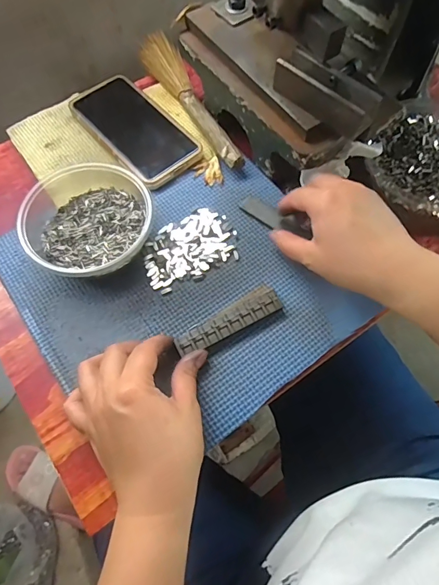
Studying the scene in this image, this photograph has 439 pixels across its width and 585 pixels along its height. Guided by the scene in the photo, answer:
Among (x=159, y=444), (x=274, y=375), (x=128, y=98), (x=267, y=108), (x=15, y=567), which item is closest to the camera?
(x=159, y=444)

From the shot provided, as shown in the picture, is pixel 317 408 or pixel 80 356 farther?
pixel 317 408

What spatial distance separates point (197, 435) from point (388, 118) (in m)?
0.327

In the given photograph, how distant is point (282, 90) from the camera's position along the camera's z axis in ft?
1.190

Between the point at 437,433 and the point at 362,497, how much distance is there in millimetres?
135

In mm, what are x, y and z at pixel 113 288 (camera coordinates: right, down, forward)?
(-97, -4, 370)

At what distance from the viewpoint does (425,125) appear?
1.349 feet

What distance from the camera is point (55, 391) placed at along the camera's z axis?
342mm

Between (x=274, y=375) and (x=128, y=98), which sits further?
(x=128, y=98)

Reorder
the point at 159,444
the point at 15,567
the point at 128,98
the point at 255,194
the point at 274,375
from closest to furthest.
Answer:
the point at 159,444 < the point at 274,375 < the point at 255,194 < the point at 128,98 < the point at 15,567

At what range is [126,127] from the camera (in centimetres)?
44.1

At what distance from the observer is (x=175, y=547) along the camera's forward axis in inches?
10.19

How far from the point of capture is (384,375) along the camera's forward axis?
1.491 ft

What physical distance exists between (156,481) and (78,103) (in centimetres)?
40.6

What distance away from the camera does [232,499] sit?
484mm

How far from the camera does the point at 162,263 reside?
37.8 centimetres

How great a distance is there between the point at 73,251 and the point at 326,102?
0.828 feet

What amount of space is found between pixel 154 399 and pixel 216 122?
307mm

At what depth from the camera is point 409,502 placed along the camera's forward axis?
0.336 m

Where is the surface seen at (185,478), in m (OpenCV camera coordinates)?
(-0.023, 0.124, 0.270)

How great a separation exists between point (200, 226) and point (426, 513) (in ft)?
1.015

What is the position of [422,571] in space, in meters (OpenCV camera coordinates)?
(0.098, 0.135, 0.196)
